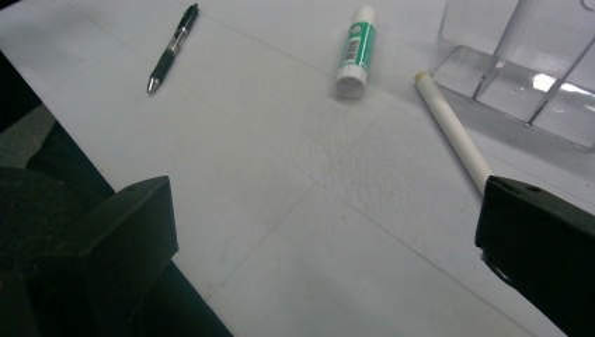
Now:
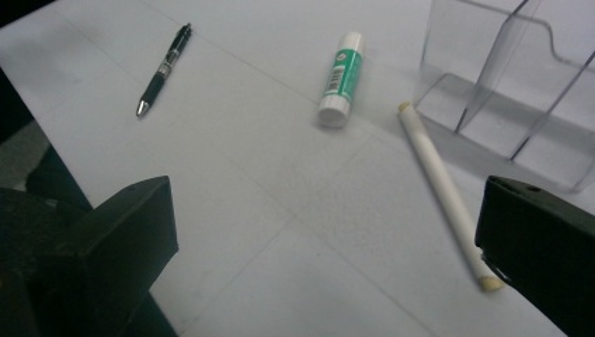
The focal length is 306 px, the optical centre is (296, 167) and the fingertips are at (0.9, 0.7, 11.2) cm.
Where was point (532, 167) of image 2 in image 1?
[550, 129]
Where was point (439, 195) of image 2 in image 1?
[462, 157]
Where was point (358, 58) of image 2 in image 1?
[372, 30]
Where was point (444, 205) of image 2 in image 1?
[467, 166]
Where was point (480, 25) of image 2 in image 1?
out of view
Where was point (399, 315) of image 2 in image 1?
[429, 270]
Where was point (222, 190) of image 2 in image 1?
[241, 160]
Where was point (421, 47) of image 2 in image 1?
[438, 20]
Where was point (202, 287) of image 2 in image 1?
[227, 252]
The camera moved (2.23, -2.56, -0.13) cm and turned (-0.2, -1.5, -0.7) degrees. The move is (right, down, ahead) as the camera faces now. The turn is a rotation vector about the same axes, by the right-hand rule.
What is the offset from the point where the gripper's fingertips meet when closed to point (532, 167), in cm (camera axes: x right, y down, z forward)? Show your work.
In image 1: (550, 129)
Lens distortion: small
With the camera's turn undone = (550, 129) rotated by (0.2, 1.5, 0.7) degrees = (564, 130)
Shift in y = 130 - 167 = -37 px
Pixels from centre = 130 - 167 = -37 px
Depth = (focal length * move down - pixels from centre * move ahead) / shift = (306 * (-2.56) - (-37) * (-0.13)) / (-37) = (-783.36 - 4.81) / (-37) = -788.17 / (-37) = 21.3 cm
Right of the camera ~ 16.6 cm
Down from the camera ~ 0.0 cm
From the fingertips = (right, down, depth) - fingertips = (16.6, 0.0, 21.3) - (0.9, 0.7, 11.2) = (15.7, -0.7, 10.1) cm
If I closed now, would that point be between the fingertips? no
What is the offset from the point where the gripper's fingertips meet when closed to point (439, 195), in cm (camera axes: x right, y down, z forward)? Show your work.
In image 1: (462, 157)
Lens distortion: small
With the camera's turn undone = (462, 157) rotated by (0.2, 1.5, 0.7) degrees = (473, 158)
Shift in y = 158 - 195 = -37 px
Pixels from centre = 158 - 167 = -9 px
Depth = (focal length * move down - pixels from centre * move ahead) / shift = (306 * (-2.56) - (-9) * (-0.13)) / (-37) = (-783.36 - 1.17) / (-37) = -784.53 / (-37) = 21.2 cm
Right of the camera = (x - centre x) * depth / focal length = (439 - 296) * 21.2 / 306 = 9.9 cm
Down from the camera = (y - centre y) * depth / focal length = (195 - 167) * 21.2 / 306 = 1.9 cm
From the fingertips = (right, down, depth) - fingertips = (9.9, 1.9, 21.2) - (0.9, 0.7, 11.2) = (9.0, 1.2, 10.0) cm
If I closed now, would that point be between the fingertips? no
